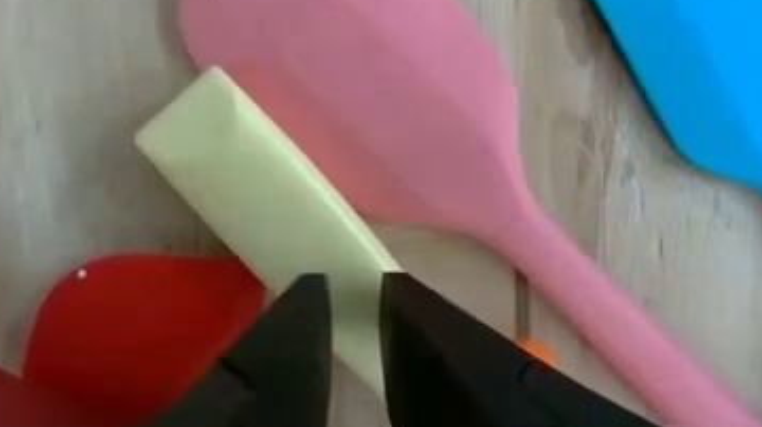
Please identify whether the blue spatula located at (720, 49) or the pale yellow handle is closer to the gripper's fingertips.
=> The pale yellow handle.
With respect to the blue spatula located at (720, 49), what is the relative position of the pink spatula located at (369, 91) along the camera's left/right, up/down and forward/back axes?
=> Left: 0.065 m, down: 0.010 m, back: 0.012 m.
